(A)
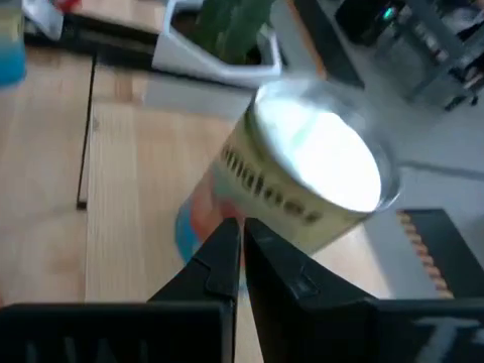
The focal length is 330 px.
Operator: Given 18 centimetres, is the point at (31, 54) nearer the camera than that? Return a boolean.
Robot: False
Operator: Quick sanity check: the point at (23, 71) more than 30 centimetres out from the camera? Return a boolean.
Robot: True
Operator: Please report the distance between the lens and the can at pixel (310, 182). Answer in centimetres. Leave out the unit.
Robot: 11.5
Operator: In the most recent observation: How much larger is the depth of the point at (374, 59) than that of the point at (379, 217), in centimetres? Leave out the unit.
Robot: 123.8
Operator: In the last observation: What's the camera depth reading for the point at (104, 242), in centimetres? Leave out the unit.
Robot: 16.5
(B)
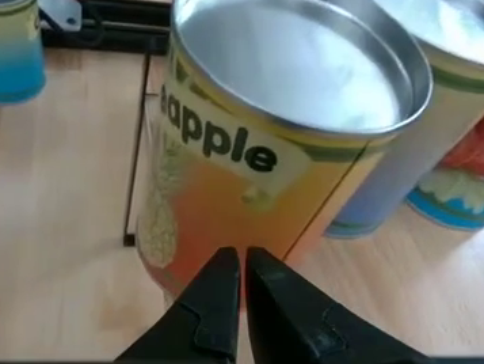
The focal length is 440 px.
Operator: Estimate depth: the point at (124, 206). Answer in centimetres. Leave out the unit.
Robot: 35.4
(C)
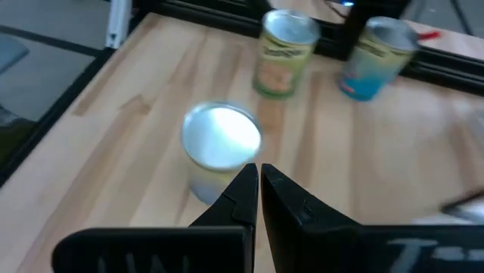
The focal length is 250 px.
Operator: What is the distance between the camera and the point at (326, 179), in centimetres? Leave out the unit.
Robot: 30.0
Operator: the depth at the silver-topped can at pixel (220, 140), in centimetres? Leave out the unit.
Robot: 19.6
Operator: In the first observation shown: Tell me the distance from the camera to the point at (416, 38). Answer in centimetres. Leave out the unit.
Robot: 303.3
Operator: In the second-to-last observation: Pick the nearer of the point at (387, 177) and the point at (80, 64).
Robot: point at (387, 177)
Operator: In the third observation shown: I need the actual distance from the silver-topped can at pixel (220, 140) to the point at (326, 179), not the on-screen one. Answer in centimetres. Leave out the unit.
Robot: 16.6
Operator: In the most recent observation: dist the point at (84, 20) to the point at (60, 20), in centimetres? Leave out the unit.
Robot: 13.8
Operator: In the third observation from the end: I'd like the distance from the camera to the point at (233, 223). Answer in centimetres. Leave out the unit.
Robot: 10.1
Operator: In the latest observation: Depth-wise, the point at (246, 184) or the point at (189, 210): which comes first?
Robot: point at (246, 184)
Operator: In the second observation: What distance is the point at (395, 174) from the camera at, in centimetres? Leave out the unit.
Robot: 17.7
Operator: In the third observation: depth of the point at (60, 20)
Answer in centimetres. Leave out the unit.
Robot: 155.4
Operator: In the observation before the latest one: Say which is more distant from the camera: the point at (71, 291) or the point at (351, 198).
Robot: point at (71, 291)
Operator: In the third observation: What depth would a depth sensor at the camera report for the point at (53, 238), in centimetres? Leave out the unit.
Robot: 23.3
